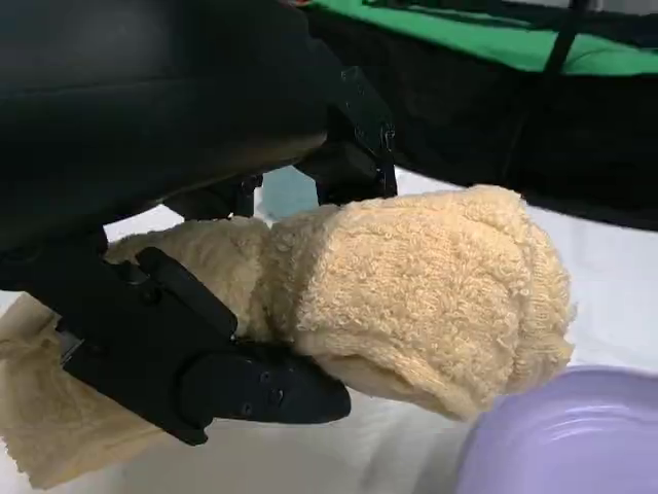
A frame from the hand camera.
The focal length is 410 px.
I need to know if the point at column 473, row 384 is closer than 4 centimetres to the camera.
No
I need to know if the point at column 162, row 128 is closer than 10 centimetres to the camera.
Yes
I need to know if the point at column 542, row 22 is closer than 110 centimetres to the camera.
Yes
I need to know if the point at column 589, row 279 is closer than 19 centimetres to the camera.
No
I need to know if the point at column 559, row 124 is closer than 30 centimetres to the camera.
No
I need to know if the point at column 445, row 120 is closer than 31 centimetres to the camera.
No
